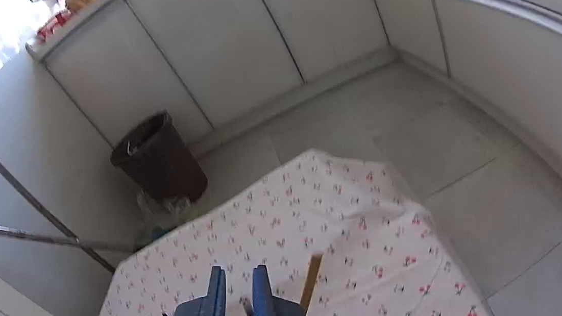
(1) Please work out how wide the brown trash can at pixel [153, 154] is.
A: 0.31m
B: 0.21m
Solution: B: 0.21m
